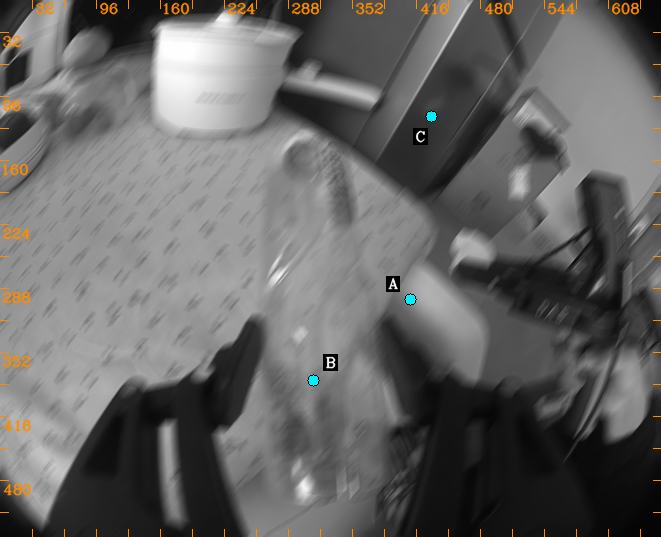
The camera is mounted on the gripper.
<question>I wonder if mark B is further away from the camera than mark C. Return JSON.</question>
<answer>{"value": false}</answer>
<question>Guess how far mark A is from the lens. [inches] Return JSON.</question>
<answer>{"value_in": 18.3}</answer>
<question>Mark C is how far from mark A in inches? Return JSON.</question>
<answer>{"value_in": 17.4}</answer>
